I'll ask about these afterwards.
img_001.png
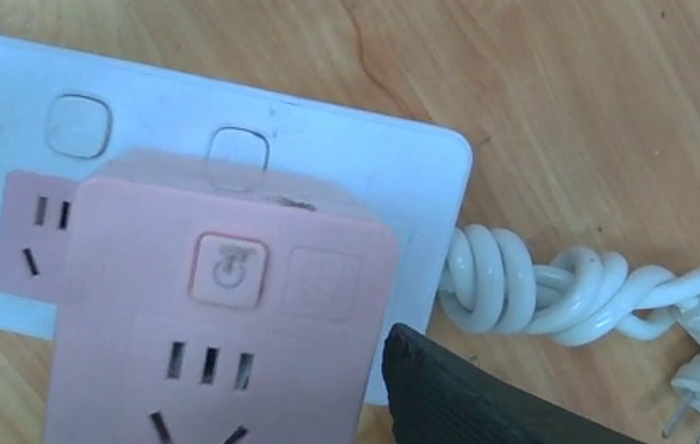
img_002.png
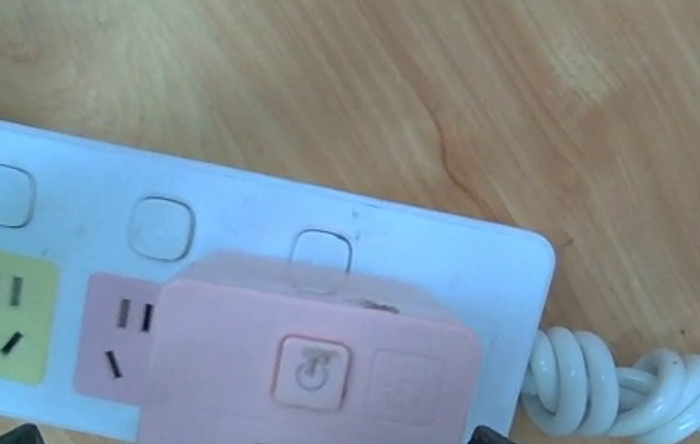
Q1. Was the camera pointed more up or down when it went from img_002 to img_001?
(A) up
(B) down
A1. (B) down

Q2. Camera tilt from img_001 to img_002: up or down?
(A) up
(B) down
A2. (A) up

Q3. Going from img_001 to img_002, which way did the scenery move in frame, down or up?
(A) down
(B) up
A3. (A) down

